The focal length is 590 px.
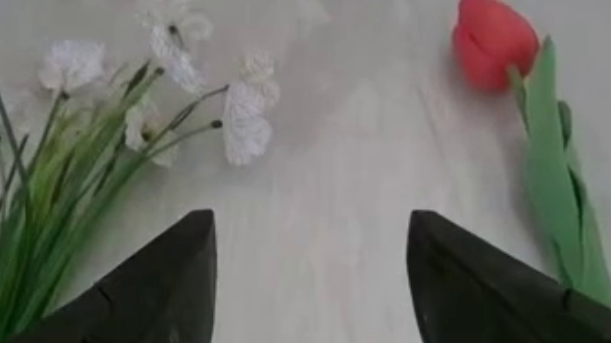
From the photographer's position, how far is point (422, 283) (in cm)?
9.8

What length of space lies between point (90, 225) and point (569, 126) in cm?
18.9

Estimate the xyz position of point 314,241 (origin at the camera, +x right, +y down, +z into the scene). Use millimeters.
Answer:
(3, 26, 222)

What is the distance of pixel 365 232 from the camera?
0.732 ft

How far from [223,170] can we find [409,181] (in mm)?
75

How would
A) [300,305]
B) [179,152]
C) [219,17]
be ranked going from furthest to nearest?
[219,17], [179,152], [300,305]

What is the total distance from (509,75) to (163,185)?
148mm

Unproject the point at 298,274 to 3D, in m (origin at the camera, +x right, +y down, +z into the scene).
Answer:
(-0.003, 0.037, 0.214)

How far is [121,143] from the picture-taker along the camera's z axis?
22.6 centimetres

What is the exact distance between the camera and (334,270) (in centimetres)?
21.4

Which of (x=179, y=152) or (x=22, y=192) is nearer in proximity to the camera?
(x=22, y=192)

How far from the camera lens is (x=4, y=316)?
189mm

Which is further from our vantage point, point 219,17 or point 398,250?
point 219,17

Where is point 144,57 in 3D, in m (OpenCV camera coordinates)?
(-0.080, -0.056, 0.284)

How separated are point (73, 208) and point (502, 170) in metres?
0.166

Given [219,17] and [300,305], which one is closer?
[300,305]

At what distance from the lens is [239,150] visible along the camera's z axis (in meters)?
0.231

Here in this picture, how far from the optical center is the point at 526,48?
24.2 cm

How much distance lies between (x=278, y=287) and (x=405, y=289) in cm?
4.4

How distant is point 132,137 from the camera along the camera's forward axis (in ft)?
0.727

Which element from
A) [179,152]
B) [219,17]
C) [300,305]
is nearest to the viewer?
[300,305]

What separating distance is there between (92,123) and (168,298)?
0.563ft

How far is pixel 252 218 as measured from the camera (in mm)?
228
